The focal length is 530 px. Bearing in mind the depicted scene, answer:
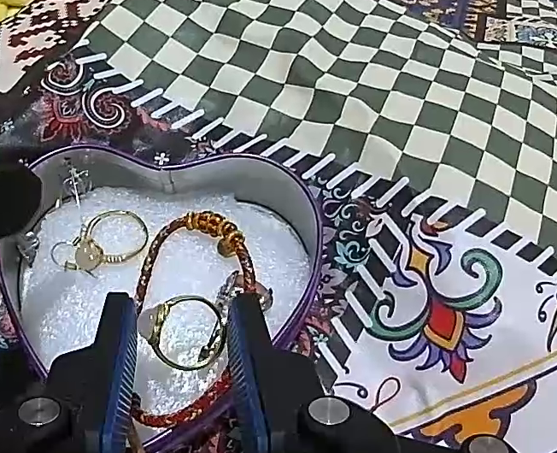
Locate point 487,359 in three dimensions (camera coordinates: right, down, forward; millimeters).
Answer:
(69, 43, 158)

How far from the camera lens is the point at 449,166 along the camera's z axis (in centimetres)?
18.5

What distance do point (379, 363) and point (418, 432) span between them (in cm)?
2.7

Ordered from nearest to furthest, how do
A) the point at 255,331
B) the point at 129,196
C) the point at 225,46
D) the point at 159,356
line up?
the point at 255,331
the point at 159,356
the point at 129,196
the point at 225,46

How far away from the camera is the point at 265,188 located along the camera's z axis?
0.168 m

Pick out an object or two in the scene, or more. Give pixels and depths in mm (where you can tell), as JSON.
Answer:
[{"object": "heart-shaped tin", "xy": [304, 207], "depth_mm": 162}, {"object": "small gold charm", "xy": [85, 255], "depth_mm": 157}, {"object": "patchwork bedspread", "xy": [490, 96], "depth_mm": 209}, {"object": "gold ring", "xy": [187, 337]}, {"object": "red-orange braided bracelet", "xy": [196, 226]}]

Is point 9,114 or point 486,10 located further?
point 486,10

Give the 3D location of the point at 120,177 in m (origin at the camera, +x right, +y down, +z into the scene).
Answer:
(-0.053, -0.016, 0.171)

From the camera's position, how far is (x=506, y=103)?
0.207 m

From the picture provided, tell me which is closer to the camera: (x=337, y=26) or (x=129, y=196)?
(x=129, y=196)

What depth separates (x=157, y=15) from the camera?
226 mm

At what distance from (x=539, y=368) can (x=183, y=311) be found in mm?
116

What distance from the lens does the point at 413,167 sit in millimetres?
188

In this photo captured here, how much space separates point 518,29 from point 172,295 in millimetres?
303

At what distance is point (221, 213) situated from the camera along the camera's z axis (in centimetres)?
16.9

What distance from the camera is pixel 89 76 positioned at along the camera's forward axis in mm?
204

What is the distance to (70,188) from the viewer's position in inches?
6.57

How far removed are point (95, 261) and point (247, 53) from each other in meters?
0.121
